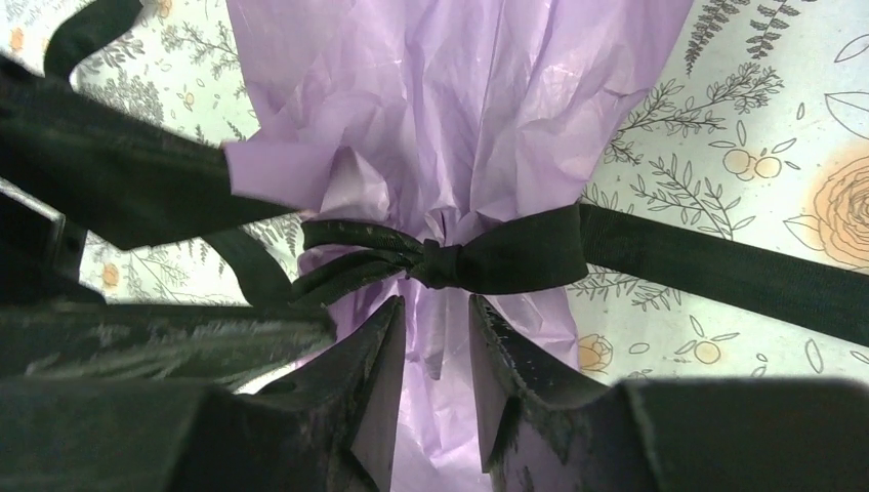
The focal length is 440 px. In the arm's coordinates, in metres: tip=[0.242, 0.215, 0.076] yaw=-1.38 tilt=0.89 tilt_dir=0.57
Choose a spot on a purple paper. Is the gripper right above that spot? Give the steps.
Purple paper: pixel (442, 107)
Going straight down, the gripper lands at: (458, 296)
Offset right in the image: about -0.007 m
Offset up in the image: about 0.071 m
Image right, in the arm's axes = (cos(yaw), sin(yaw)) = (cos(-1.38), sin(-1.38)) = (0.190, -0.982)
Image up, in the arm's axes = (-sin(yaw), cos(yaw)) = (0.982, 0.190)
Move = offset right * image right + offset up * image up = -0.007 * (0.190, -0.982) + 0.071 * (0.982, 0.190) = (0.068, 0.020) m
Goal = tip + move = (0.242, 0.215) + (0.068, 0.020) = (0.310, 0.235) m
Distance to move = sqrt(0.068^2 + 0.020^2) = 0.071 m
Lined up (within 0.02 m)? 0.071 >= 0.02, so no
